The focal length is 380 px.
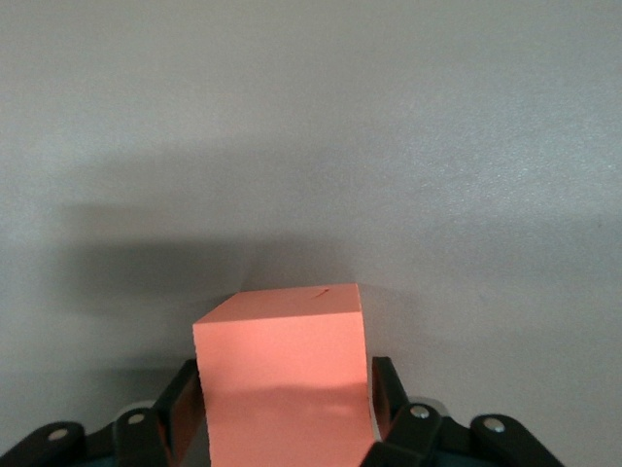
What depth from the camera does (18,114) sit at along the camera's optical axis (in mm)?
206

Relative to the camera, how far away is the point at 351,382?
131mm

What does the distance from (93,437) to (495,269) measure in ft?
0.581

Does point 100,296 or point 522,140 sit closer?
point 522,140

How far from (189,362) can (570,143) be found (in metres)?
0.199

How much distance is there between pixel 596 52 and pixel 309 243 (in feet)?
0.537

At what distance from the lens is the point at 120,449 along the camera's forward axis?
0.094 metres

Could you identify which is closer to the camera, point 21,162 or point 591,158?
point 591,158

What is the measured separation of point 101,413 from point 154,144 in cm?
15.2

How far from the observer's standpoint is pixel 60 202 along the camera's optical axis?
0.676ft

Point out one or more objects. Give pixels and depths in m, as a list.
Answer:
- orange block (282,380): 0.134 m

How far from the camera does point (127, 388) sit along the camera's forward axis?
206mm

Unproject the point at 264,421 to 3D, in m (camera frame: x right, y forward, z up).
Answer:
(-0.018, 0.136, -0.068)

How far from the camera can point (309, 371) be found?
133mm

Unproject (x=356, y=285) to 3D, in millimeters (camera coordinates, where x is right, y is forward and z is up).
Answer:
(21, 185, -25)

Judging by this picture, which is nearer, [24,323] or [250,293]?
[250,293]

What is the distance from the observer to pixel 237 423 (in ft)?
0.450

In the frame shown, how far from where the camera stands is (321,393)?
133 mm
